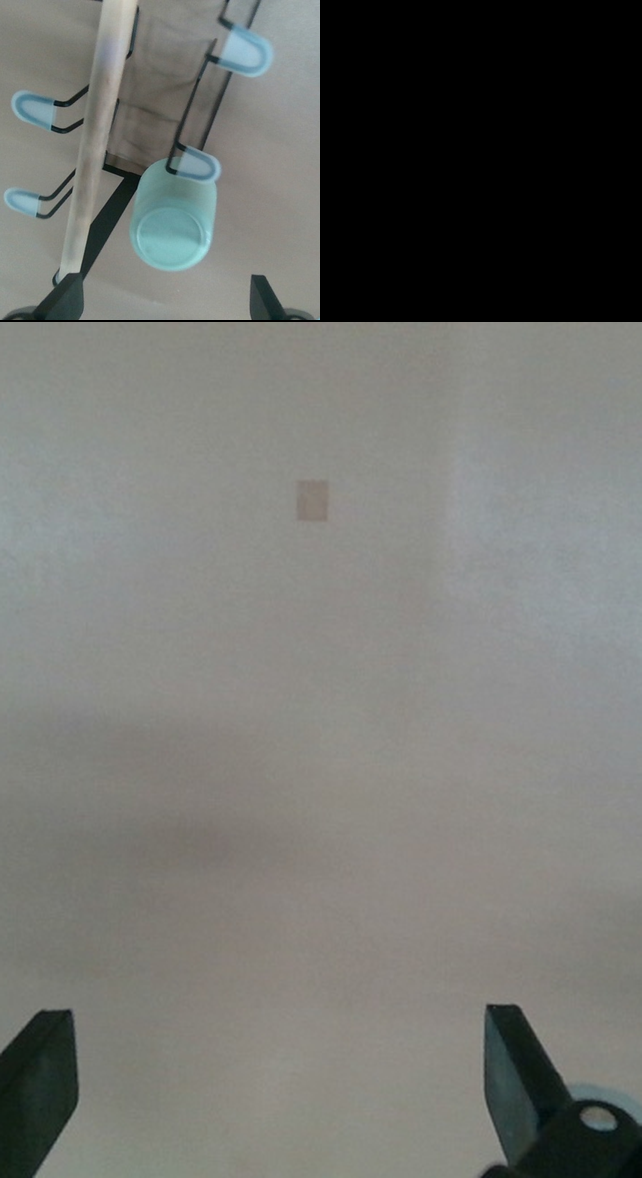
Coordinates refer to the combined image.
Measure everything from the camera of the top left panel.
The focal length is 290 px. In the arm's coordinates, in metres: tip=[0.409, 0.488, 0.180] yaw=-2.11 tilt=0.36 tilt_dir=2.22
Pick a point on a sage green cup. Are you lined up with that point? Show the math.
Sage green cup: at (172, 224)
Spot straight below the gripper: (177, 247)
Gap right in the picture ≈ -0.004 m
Gap up in the picture ≈ 0.016 m
Picture right, in the arm's axes = (cos(yaw), sin(yaw)) = (cos(-2.11), sin(-2.11)) = (-0.513, -0.858)
Picture up, in the arm's axes = (-sin(yaw), cos(yaw)) = (0.858, -0.513)
Move = gap right × picture right + gap up × picture up = -0.004 × (-0.513, -0.858) + 0.016 × (0.858, -0.513) = (0.016, -0.005) m
Target = tip + move = (0.409, 0.488) + (0.016, -0.005) = (0.425, 0.483) m
Distance to move = √(0.016² + (-0.005)²) = 0.017 m
Lined up (within 0.02 m)? 0.017 < 0.02, so yes
